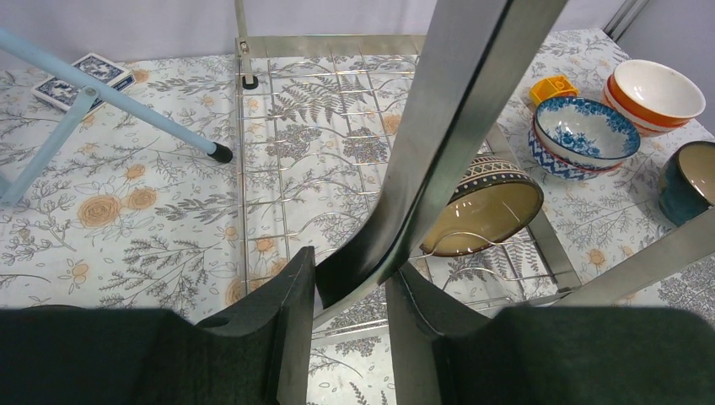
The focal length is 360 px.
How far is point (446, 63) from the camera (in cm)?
7.3
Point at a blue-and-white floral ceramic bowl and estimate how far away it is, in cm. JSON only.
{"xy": [587, 134], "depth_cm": 47.3}
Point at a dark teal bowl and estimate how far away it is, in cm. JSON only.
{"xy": [684, 202], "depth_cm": 41.4}
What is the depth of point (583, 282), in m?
0.40
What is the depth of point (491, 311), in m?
0.36
